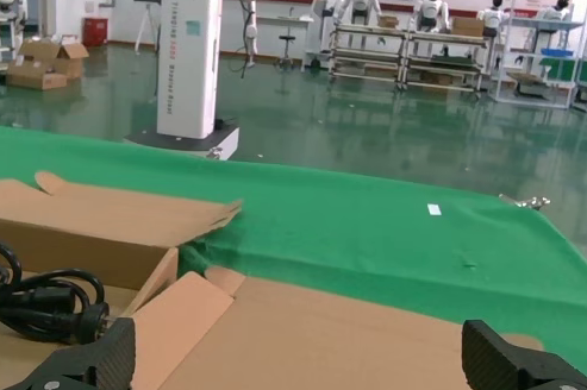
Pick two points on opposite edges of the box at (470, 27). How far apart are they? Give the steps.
True size ~ 34.5 cm
Endpoints: (453, 26), (482, 28)
Size in the image = sqrt((482 - 453)**2 + (28 - 26)**2) = 29 px
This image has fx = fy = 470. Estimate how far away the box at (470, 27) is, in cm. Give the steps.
Depth = focal length * true size / size in the image = 470 * 34.5 / 29 = 559.1 cm
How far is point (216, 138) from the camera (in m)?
2.737
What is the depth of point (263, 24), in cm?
649.2
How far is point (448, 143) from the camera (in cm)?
385.3
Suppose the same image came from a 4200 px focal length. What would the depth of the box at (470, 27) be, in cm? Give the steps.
Depth = focal length * true size / size in the image = 4200 * 34.5 / 29 = 4996.6 cm
